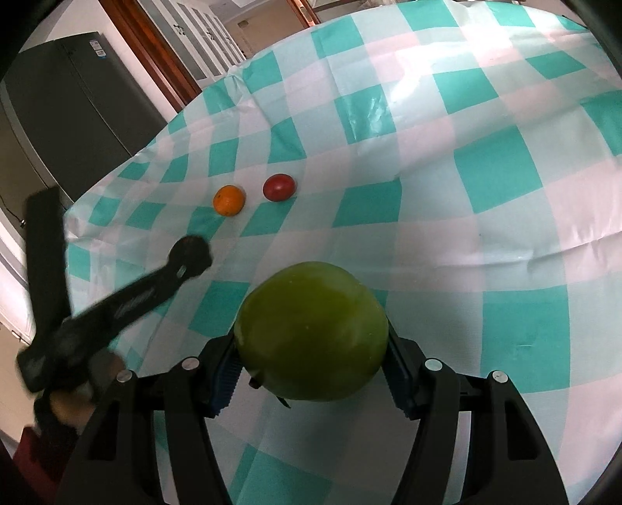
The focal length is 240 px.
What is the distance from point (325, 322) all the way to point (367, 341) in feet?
0.054

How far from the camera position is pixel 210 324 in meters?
0.186

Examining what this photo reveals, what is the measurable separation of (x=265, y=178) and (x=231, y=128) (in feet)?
0.391

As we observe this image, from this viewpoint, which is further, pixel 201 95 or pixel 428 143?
pixel 201 95

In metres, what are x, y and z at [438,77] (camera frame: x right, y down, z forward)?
(0.127, -0.179, 0.161)

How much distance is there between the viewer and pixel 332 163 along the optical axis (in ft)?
0.813

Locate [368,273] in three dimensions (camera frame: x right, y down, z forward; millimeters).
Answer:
(37, 11, 150)

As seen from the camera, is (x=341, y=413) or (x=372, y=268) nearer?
(x=341, y=413)

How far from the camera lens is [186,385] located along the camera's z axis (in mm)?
59

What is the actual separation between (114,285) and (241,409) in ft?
1.041

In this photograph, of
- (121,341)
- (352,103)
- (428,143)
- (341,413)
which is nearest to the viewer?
(341,413)

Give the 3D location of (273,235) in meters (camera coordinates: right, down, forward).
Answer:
(-0.035, -0.021, 0.226)

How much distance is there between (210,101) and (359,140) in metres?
0.256

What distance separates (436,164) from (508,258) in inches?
3.75

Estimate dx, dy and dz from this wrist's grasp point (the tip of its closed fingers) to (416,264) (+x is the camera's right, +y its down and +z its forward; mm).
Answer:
(64, -32, 9)

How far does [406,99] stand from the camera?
0.186 metres

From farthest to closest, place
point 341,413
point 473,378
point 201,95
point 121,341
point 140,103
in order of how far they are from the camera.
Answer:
point 140,103 > point 201,95 > point 121,341 > point 341,413 > point 473,378

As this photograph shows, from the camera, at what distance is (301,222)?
0.720 feet

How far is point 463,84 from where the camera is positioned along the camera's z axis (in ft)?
0.491

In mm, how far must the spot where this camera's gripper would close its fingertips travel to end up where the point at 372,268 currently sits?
53

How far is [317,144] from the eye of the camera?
256 mm

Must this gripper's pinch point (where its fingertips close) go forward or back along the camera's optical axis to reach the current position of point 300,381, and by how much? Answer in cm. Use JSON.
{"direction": "back", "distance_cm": 6.0}

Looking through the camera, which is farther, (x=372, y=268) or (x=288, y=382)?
(x=372, y=268)

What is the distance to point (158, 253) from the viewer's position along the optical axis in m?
0.298

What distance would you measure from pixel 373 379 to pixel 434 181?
0.482 feet

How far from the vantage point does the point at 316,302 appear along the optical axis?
6.9 cm

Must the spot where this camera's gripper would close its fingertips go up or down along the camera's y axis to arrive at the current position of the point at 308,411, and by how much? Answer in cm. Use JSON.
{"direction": "down", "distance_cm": 4.6}
